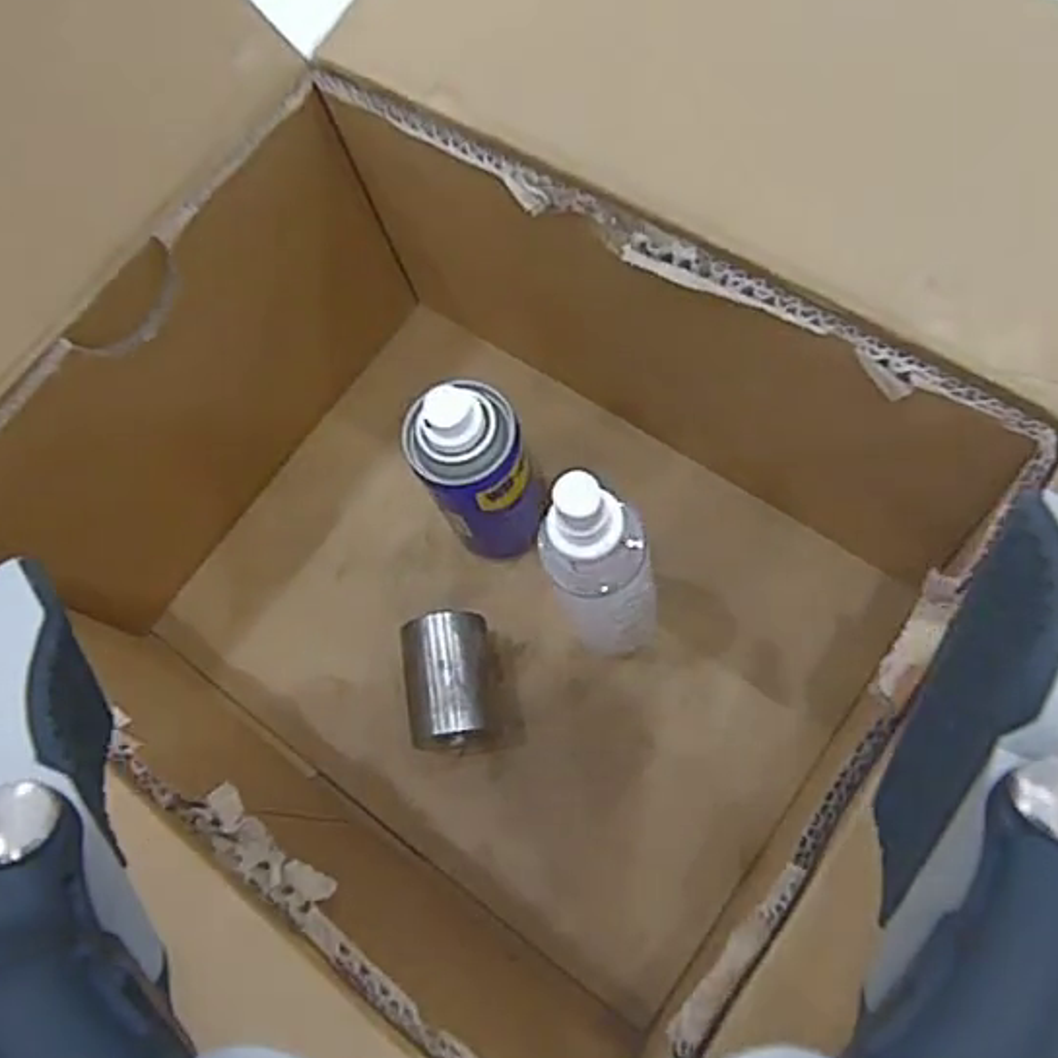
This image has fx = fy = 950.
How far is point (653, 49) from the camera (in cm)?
31.9
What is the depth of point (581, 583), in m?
0.323
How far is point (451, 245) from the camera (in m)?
0.410
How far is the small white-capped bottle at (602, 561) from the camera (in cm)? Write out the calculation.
Actual size ≈ 3.5 cm
Edge pixels: (546, 573), (649, 552)
Size in pixels = √((649 − 546)² + (573 − 552)²) = 105 px
Depth = focal length × actual size / size in pixels = 950 × 3.5 / 105 = 31.7 cm
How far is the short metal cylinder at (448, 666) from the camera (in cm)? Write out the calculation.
Actual size ≈ 5.6 cm
Edge pixels: (444, 610), (455, 751)
Size in pixels = √((455 − 444)² + (751 − 610)²) = 141 px
Depth = focal length × actual size / size in pixels = 950 × 5.6 / 141 = 37.7 cm
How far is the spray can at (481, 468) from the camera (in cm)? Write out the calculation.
Actual size ≈ 4.0 cm
Edge pixels: (432, 494), (525, 447)
Size in pixels = √((525 − 432)² + (494 − 447)²) = 104 px
Depth = focal length × actual size / size in pixels = 950 × 4.0 / 104 = 36.5 cm
